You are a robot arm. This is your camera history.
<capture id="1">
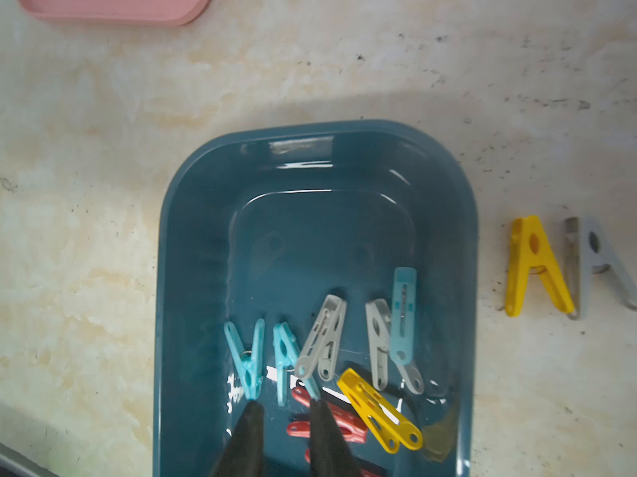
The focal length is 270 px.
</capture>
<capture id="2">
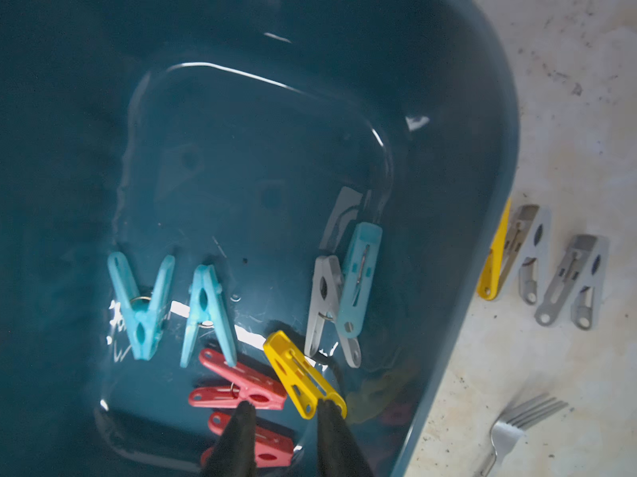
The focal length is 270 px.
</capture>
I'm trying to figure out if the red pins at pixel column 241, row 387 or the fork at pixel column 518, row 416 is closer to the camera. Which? the red pins
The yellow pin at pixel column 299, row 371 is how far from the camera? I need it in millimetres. about 149 millimetres
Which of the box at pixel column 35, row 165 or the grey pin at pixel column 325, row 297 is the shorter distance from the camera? the box
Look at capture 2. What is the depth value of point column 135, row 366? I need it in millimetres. about 145 millimetres
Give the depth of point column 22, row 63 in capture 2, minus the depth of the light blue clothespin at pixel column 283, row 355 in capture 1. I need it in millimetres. -121 millimetres
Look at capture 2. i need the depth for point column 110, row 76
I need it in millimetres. about 100 millimetres
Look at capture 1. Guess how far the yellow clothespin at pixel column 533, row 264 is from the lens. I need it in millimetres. about 169 millimetres
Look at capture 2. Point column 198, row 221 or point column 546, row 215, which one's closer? point column 198, row 221
